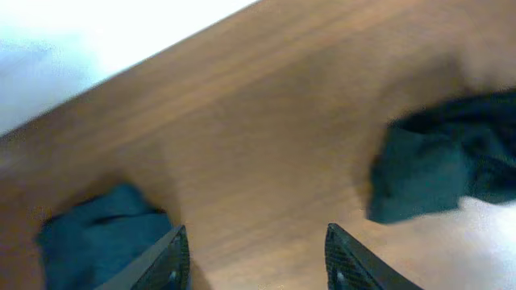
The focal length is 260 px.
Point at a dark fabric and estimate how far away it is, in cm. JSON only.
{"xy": [420, 176], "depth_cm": 32.7}
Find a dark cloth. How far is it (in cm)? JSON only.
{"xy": [92, 240], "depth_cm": 41.9}
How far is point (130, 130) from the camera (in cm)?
50.7
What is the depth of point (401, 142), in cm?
35.9
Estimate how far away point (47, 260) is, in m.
0.448
